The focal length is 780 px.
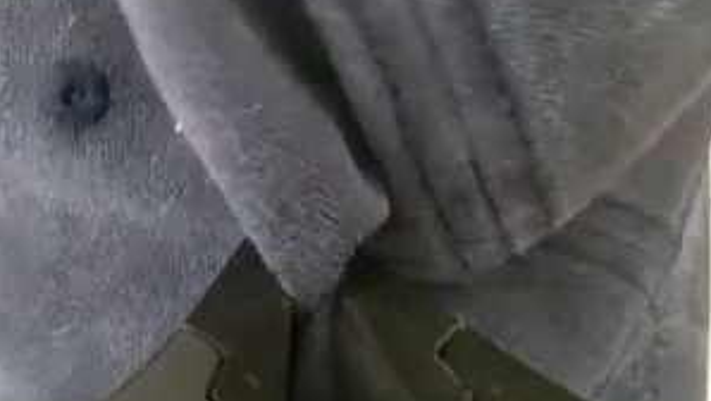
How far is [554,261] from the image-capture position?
0.102m

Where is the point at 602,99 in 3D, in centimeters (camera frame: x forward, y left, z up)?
(8.9, -2.7, 1.1)

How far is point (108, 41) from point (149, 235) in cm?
2.5

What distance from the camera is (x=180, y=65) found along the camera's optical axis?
0.265 ft

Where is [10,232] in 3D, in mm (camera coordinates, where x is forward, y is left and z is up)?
(100, 47, -5)

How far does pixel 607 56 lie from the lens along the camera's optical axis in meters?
0.087

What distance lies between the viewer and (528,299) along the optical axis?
102 mm

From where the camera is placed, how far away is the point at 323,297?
0.089 metres

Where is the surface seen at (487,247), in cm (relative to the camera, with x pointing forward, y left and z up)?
(9.2, -1.5, -0.5)

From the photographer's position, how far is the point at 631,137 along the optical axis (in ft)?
0.305

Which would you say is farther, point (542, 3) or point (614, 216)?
point (614, 216)

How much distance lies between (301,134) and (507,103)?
0.073 ft

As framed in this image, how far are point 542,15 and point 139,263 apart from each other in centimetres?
5.7

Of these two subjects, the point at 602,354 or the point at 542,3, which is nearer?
the point at 542,3

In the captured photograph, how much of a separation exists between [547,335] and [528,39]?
0.131ft

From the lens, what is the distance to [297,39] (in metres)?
0.082

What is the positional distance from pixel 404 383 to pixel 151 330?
45 millimetres

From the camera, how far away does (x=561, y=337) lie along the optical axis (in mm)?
105

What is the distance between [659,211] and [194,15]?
6.6 centimetres

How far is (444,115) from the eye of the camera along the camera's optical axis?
0.085 metres
